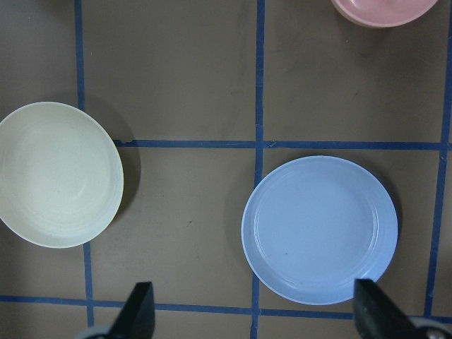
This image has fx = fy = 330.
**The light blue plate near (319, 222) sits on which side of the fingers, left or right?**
right

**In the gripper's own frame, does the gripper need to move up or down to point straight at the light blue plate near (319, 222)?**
down

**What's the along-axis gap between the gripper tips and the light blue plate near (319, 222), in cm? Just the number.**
28

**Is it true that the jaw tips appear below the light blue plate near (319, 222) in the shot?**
yes

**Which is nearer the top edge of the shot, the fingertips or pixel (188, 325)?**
the fingertips

